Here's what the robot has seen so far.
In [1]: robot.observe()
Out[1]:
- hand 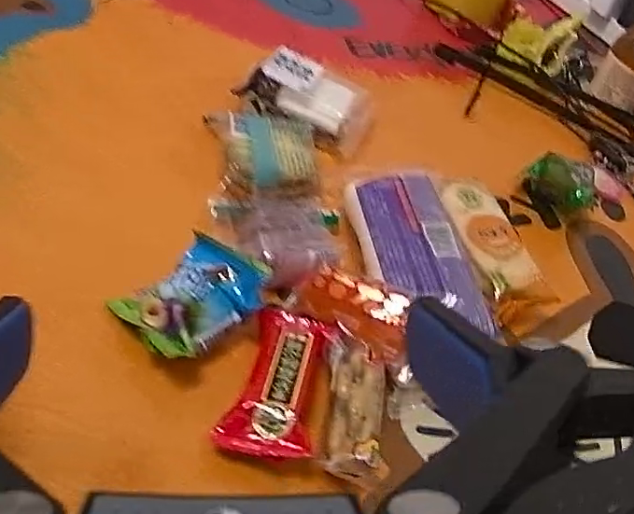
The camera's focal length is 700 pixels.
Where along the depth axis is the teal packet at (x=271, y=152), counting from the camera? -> approx. 34.5 centimetres
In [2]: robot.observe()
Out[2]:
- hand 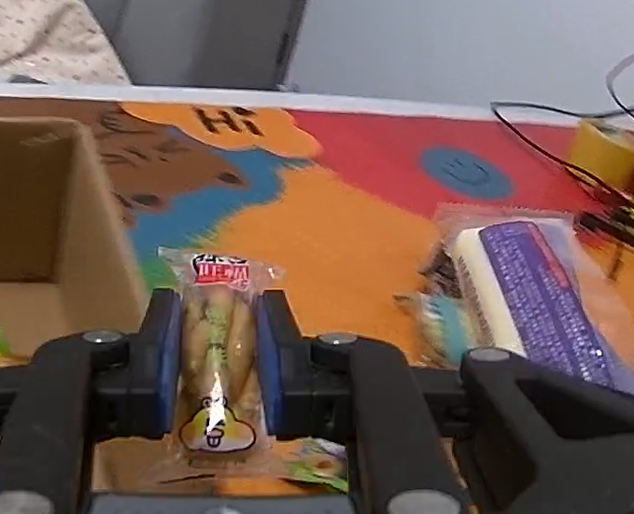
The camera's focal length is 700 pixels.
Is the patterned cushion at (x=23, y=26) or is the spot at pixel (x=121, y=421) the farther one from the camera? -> the patterned cushion at (x=23, y=26)
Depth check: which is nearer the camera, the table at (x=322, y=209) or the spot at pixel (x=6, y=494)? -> the spot at pixel (x=6, y=494)
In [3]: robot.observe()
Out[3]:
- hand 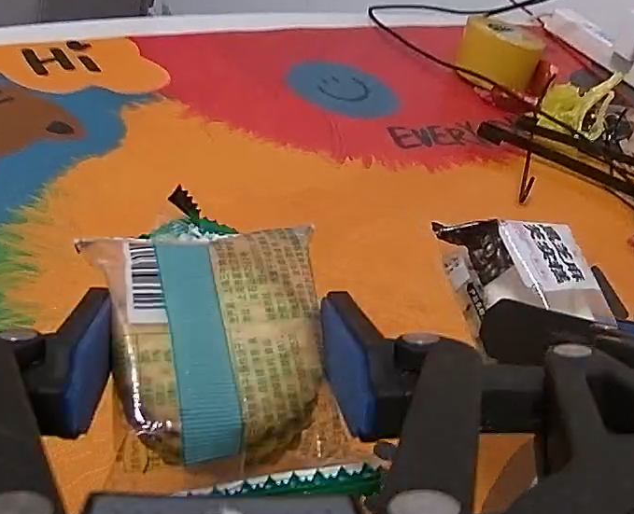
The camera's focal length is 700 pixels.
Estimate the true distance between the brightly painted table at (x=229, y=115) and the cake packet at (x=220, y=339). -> approx. 35.1 centimetres
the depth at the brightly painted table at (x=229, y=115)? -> approx. 46.9 centimetres
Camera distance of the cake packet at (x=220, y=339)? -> approx. 13.9 centimetres
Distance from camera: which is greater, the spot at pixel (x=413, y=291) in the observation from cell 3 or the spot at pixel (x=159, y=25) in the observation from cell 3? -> the spot at pixel (x=159, y=25) in the observation from cell 3
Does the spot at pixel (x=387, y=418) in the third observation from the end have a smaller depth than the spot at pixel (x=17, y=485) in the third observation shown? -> no
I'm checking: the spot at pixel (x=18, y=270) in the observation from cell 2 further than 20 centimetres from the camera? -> yes
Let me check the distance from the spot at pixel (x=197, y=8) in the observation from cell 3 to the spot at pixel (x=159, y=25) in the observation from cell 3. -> approx. 142.1 centimetres
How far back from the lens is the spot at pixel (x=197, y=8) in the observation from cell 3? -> approx. 185.9 centimetres
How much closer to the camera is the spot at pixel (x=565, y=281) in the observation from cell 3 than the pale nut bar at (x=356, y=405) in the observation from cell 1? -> 4.1 centimetres
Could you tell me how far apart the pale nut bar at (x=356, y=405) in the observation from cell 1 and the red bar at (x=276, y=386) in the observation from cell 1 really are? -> approx. 3.1 centimetres
